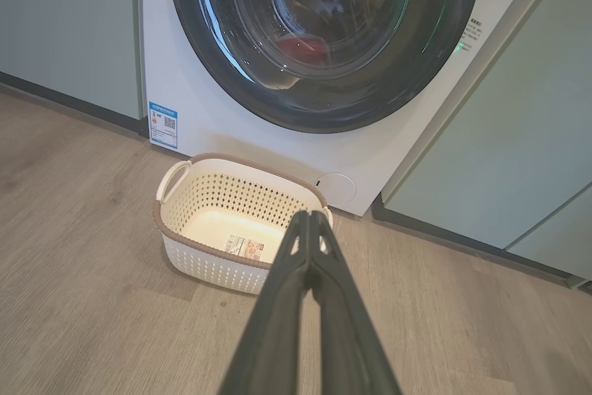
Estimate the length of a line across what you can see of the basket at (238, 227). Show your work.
Real span ≈ 25.8 cm
Edge pixels: (219, 285), (259, 165)
Span in pixels = √((259 − 219)² + (285 − 165)²) = 126 px
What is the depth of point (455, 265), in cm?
83.3
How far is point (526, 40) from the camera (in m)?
0.462
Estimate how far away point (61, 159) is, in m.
0.646
